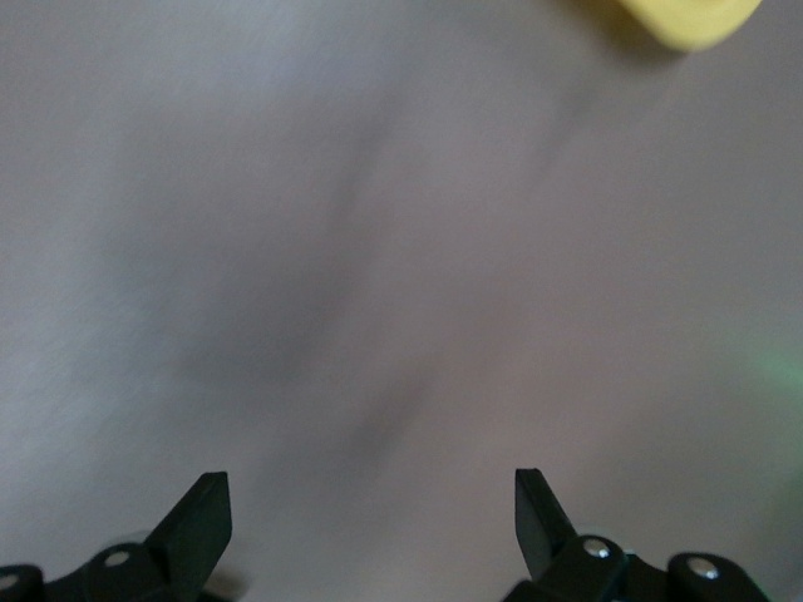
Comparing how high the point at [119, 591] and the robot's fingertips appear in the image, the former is lower.
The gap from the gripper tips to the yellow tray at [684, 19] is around 0.238m.
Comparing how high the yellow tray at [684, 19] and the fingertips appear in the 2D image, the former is higher.
